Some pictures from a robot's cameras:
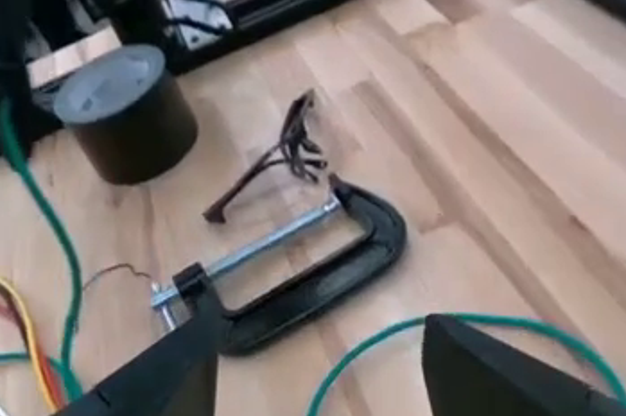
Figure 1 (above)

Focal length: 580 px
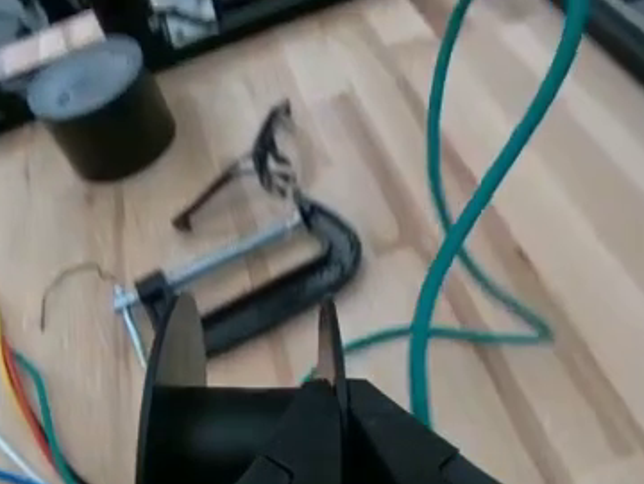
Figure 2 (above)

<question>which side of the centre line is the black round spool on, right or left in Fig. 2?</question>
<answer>left</answer>
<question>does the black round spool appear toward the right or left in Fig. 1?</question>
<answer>left</answer>
